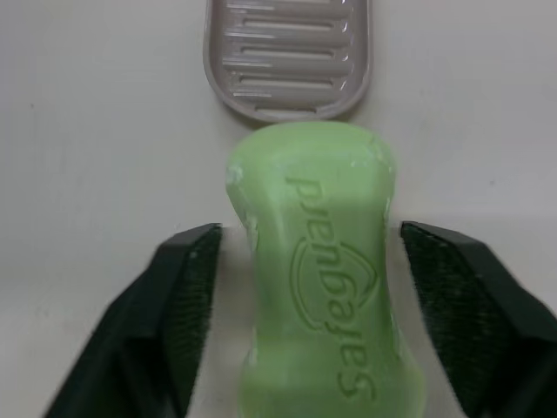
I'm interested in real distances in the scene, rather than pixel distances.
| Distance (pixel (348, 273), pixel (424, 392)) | 1.5 inches |
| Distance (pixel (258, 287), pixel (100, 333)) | 1.4 inches |
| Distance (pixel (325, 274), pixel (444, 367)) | 1.4 inches |
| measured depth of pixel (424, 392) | 3.4 inches |
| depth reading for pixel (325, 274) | 3.2 inches |
